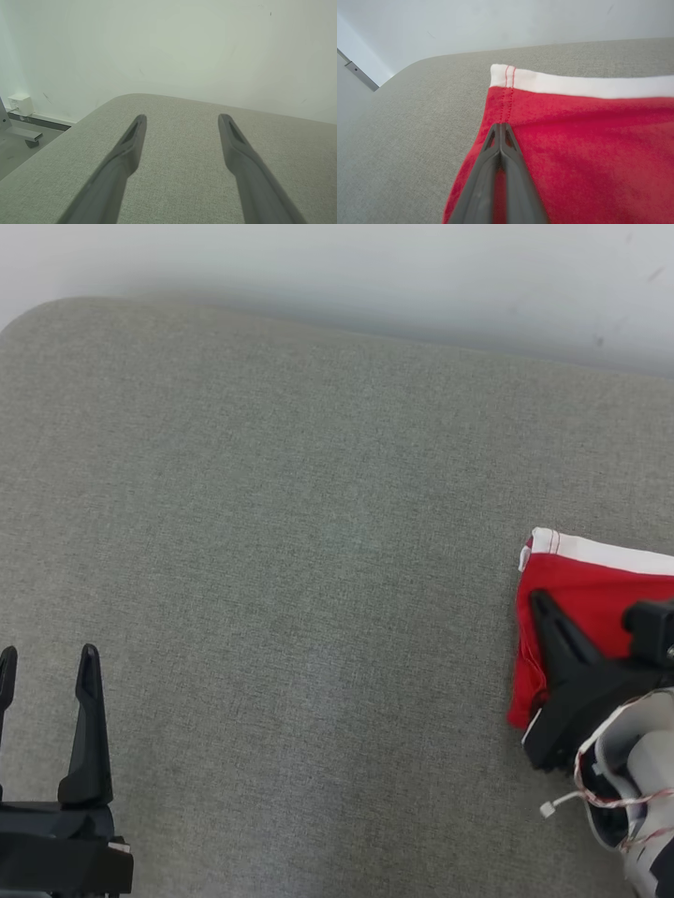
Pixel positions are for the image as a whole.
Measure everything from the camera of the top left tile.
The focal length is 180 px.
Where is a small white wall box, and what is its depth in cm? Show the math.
Pixel: (21, 104)
Edges: (18, 93), (25, 116)
Size in pixels = sqrt((25 - 18)^2 + (116 - 93)^2) = 24 px
Real size ≈ 11.6 cm
Depth = focal length * real size / size in pixels = 180 * 11.6 / 24 = 87.0 cm
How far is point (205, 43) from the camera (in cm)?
57.9
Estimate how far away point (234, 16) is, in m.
0.53
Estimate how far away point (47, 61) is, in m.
0.74
